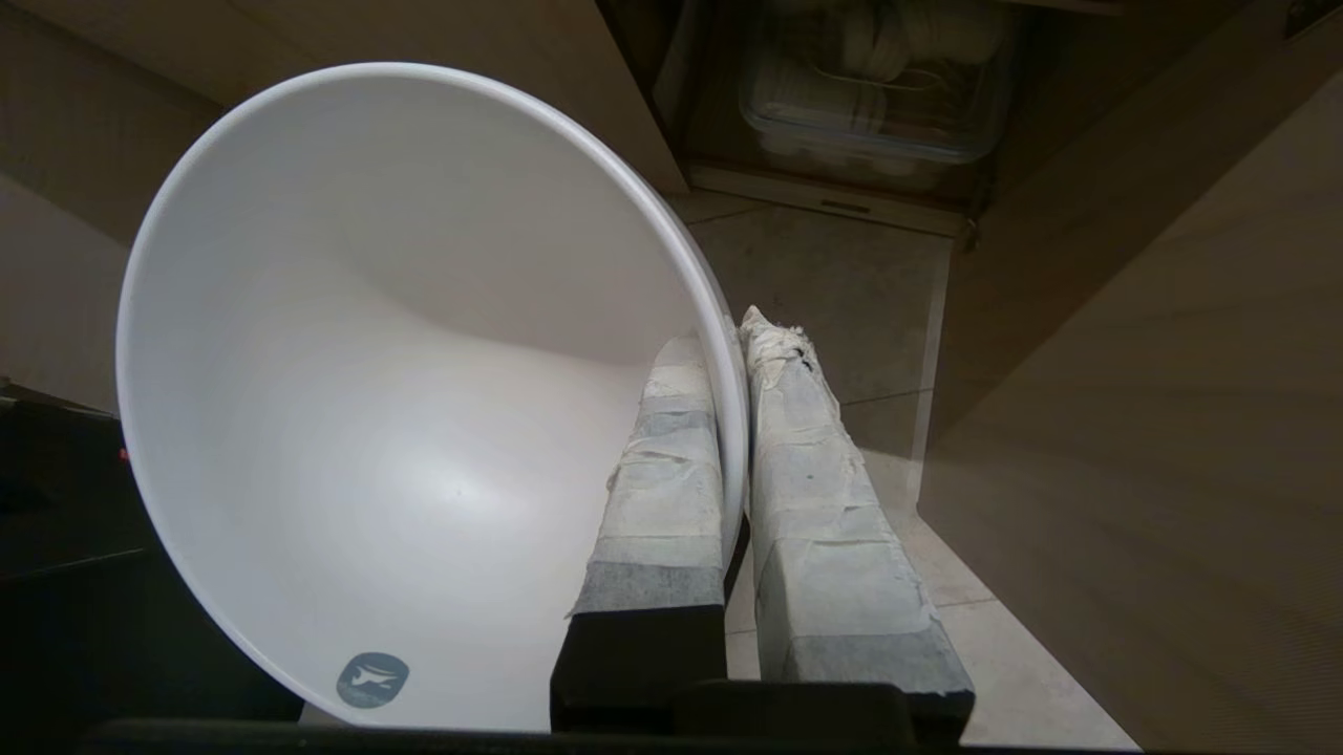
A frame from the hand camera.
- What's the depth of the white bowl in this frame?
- around 15.7 centimetres
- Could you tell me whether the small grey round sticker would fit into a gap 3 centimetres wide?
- yep
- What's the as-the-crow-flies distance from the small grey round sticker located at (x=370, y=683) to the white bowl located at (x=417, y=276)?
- around 8.8 centimetres
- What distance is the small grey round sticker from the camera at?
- around 13.6 centimetres
